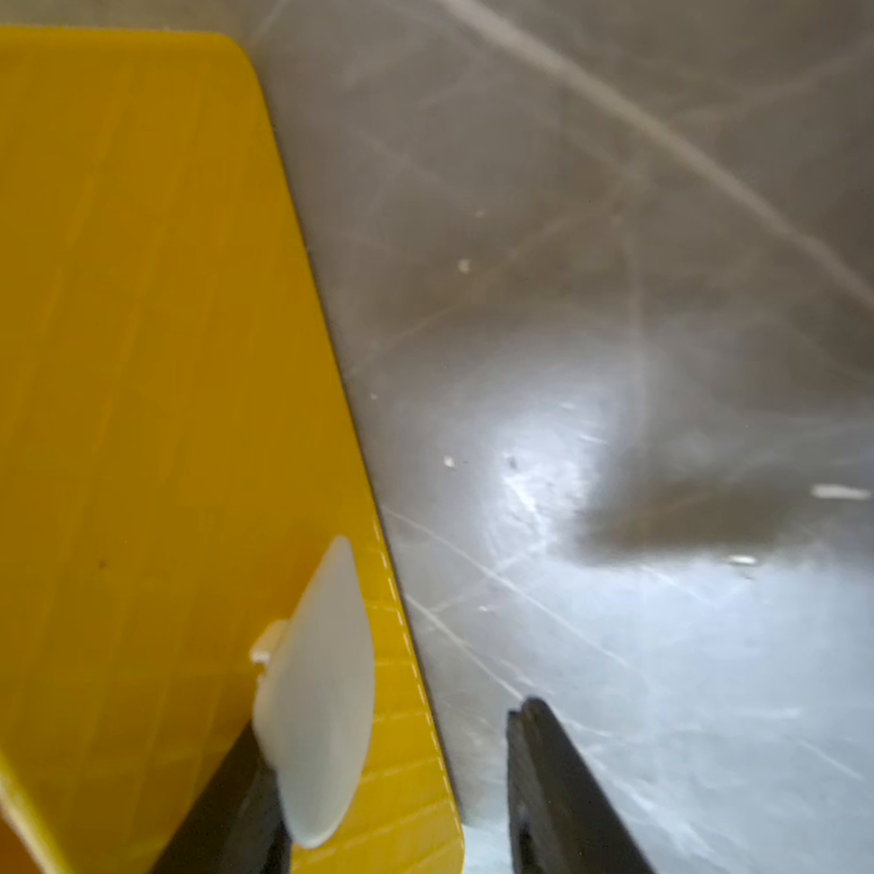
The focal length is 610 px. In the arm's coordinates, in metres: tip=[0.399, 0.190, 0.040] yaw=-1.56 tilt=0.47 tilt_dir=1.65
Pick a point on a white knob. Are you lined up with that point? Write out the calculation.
White knob: at (316, 683)
Going straight down, the gripper lands at: (463, 585)
Error right in the image ≈ -0.011 m
Error up in the image ≈ 0.005 m, after correcting for the viewing angle (in raw pixels, the point is below the landing spot)
Image right, in the arm's axes = (cos(yaw), sin(yaw)) = (cos(-1.56), sin(-1.56)) = (0.011, -1.000)
Image up, in the arm's axes = (-sin(yaw), cos(yaw)) = (1.000, 0.011)
Move = error right × image right + error up × image up = -0.011 × (0.011, -1.000) + 0.005 × (1.000, 0.011) = (0.005, 0.011) m
New position = tip + move = (0.399, 0.190) + (0.005, 0.011) = (0.404, 0.201) m
Length of the move = √(0.005² + 0.011²) = 0.012 m
Lined up (within 0.02 m)? 0.012 < 0.02, so yes
